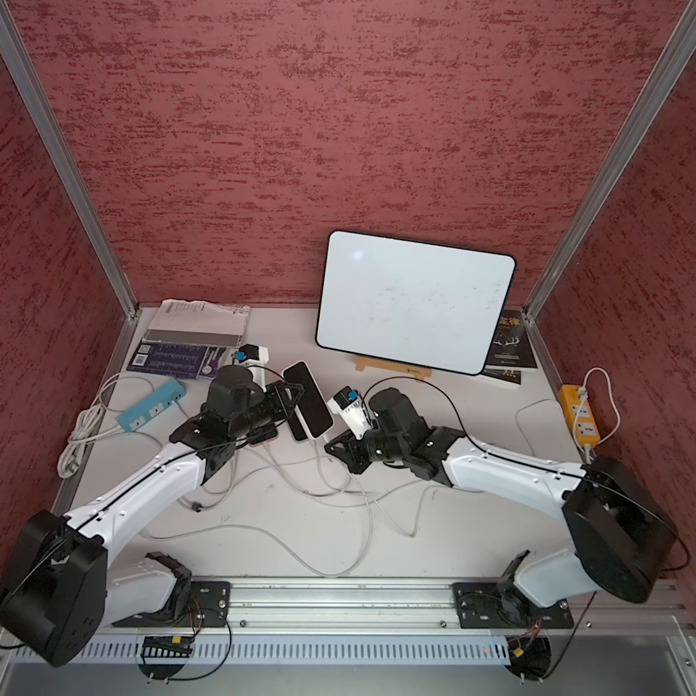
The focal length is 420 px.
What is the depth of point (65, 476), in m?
0.935
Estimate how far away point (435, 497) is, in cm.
88.6
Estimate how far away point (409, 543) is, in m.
0.825
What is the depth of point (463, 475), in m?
0.596
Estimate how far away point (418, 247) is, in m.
0.944
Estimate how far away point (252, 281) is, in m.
1.206
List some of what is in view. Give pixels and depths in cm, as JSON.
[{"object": "white USB-C charging cable", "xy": [366, 552], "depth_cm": 79.9}, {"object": "white board with black frame", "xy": [441, 307], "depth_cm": 96.9}, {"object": "dark blue booklet", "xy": [192, 360], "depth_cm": 106.9}, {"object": "wooden board stand", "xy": [420, 373], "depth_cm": 103.2}, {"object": "white coiled cord bundle", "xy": [66, 464], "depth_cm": 91.6}, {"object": "black book", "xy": [510, 355], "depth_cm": 109.1}]
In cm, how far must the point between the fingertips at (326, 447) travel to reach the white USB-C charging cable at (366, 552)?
20.8
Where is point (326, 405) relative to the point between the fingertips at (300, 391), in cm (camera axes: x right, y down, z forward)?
5.0, 2.3, -3.0
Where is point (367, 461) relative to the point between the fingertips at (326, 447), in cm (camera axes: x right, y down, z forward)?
7.3, 0.9, -7.3
